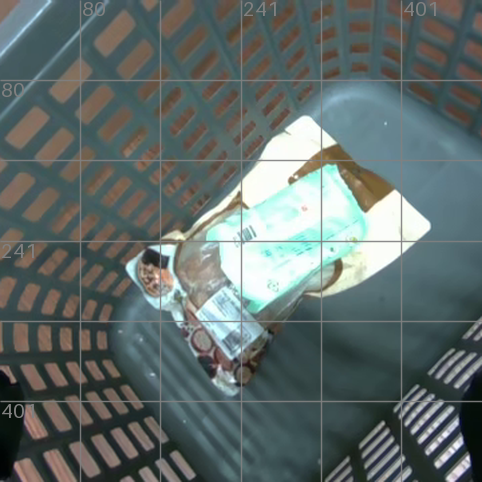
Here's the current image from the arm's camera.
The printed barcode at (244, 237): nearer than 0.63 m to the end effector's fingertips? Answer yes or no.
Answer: Yes.
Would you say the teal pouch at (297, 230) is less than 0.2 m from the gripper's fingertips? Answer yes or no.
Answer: No.
